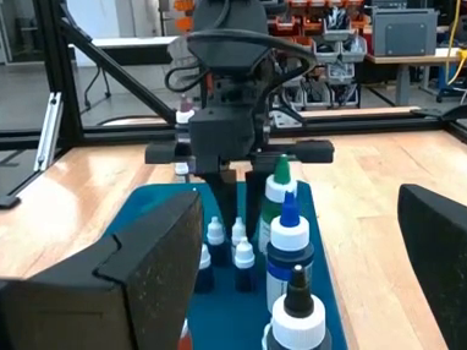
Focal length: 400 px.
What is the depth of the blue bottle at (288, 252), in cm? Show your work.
Physical span ≈ 3.2 cm
Endpoints: (268, 252), (313, 252)
Span in pixels = 313 - 268 = 45 px
Distance = focal length × physical span / span in pixels = 400 × 3.2 / 45 = 28.4 cm
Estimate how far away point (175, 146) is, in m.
0.391
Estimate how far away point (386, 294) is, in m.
0.353
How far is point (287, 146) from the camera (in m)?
0.381
